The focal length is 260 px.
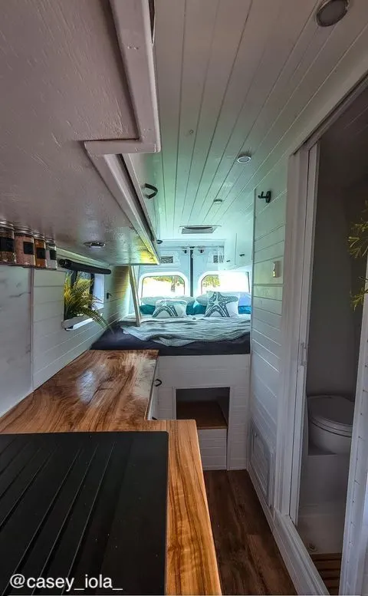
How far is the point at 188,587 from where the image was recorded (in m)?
0.47

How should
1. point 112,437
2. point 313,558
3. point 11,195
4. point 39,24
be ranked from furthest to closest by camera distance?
point 313,558 → point 112,437 → point 11,195 → point 39,24

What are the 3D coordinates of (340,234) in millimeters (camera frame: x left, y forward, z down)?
(-1178, 1968, -478)

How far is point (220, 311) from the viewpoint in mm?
3838

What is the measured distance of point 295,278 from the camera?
140cm

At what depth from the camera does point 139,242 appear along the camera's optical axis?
1391mm

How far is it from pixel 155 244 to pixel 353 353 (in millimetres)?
1738

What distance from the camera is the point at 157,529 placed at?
555 millimetres

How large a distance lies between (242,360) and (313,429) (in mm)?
682

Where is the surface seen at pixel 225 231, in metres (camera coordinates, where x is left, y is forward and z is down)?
(-0.60, 3.78, -0.96)

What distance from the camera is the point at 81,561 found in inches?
19.3

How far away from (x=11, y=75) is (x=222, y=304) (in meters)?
3.71

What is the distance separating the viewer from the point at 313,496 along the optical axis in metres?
1.73

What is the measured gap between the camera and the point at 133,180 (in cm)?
66

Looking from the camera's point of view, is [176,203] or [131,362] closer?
[131,362]

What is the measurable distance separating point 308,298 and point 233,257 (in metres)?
2.14

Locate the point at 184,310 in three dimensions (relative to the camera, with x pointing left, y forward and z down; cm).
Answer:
(-1, 396, 19)

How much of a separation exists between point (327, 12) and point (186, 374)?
2.08 m

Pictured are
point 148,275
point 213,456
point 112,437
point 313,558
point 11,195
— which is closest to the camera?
point 11,195

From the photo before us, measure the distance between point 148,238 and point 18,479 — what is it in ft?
3.33

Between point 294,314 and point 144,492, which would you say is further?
point 294,314

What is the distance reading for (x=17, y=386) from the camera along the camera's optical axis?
1154mm

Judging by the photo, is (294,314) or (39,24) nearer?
(39,24)
